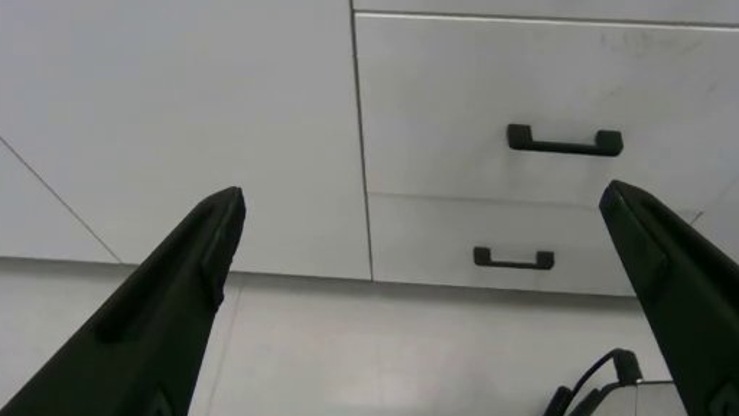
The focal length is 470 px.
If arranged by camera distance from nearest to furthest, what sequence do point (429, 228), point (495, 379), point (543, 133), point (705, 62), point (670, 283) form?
point (670, 283), point (705, 62), point (543, 133), point (429, 228), point (495, 379)

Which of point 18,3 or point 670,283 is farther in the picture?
point 18,3

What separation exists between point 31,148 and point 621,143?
0.622 meters

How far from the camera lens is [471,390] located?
0.714 metres

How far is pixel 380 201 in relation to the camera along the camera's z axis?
20.93 inches

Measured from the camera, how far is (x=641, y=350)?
28.69 inches

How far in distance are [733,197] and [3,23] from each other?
704mm

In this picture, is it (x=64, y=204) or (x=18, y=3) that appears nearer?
(x=18, y=3)

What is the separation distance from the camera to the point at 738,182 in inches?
17.48

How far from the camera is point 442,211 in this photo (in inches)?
20.88

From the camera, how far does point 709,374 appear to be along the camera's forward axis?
0.273 ft

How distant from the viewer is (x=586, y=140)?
427 millimetres

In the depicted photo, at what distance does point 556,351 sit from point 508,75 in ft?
1.738

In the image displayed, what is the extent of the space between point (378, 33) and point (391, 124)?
9.1cm

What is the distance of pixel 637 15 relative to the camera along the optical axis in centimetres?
33.2

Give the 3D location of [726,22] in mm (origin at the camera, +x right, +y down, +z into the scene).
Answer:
(257, -134, 326)

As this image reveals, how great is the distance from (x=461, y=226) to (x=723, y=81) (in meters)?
0.284

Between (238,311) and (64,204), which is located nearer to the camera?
(64,204)

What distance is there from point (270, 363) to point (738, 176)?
676 millimetres

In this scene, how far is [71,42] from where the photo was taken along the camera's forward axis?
425mm

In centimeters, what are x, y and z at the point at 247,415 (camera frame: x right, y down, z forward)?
(-18.6, 31.8, 71.6)

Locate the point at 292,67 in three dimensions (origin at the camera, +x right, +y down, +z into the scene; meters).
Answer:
(-0.065, -0.120, 0.410)

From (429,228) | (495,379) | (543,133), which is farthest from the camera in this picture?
(495,379)
